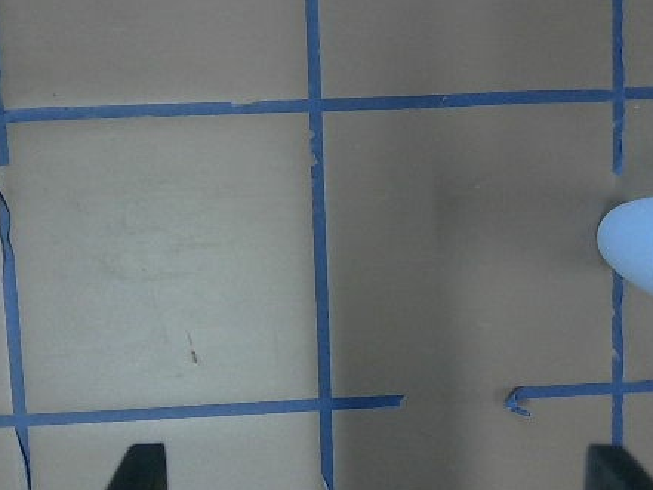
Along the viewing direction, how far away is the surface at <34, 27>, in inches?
About 19.9 in.
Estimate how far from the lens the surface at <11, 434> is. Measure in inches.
About 21.4 in.
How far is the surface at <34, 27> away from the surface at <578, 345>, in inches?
About 19.4 in.
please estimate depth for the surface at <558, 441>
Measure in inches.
About 22.6 in.
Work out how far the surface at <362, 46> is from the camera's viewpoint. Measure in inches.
About 20.6 in.
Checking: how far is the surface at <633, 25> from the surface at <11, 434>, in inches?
About 23.0 in.
